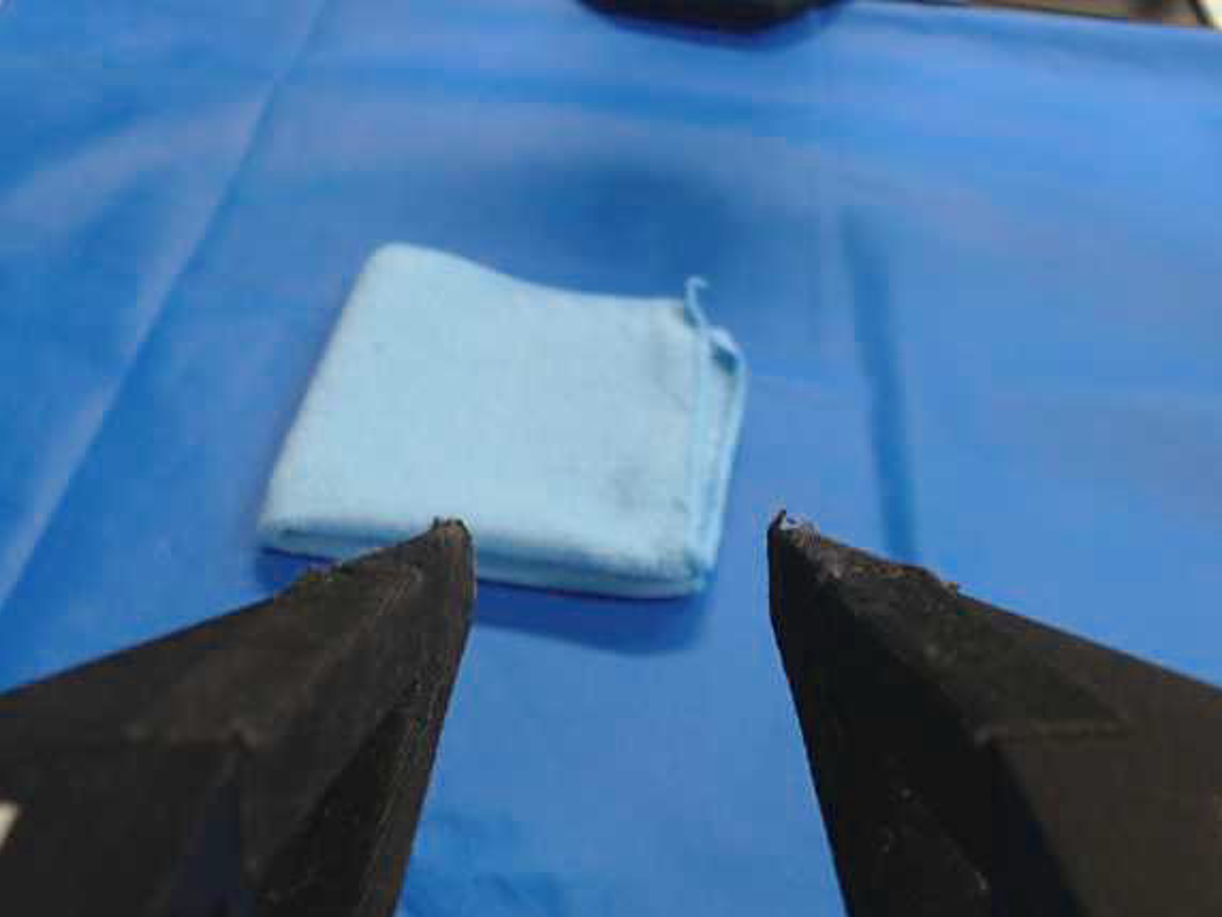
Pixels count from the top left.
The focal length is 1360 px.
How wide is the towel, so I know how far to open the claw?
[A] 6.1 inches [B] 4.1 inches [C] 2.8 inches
[A] 6.1 inches
